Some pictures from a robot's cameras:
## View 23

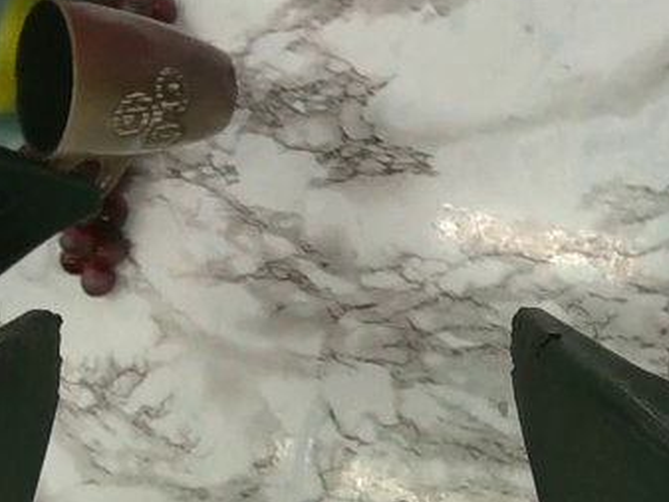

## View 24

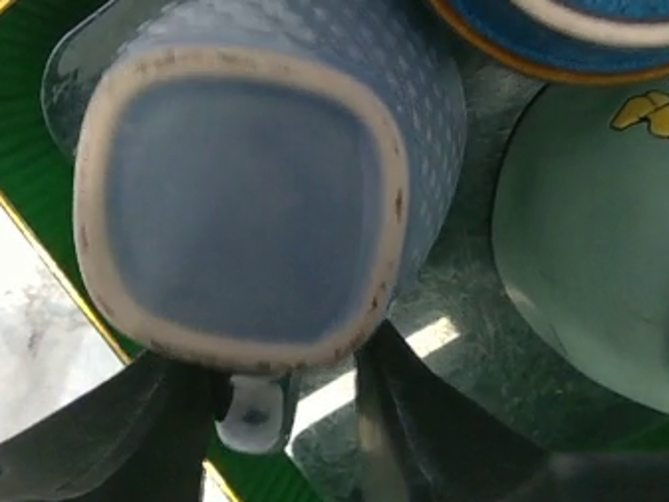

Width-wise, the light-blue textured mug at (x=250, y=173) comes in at 0.048 metres.
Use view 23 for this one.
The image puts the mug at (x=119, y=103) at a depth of 0.313 metres.
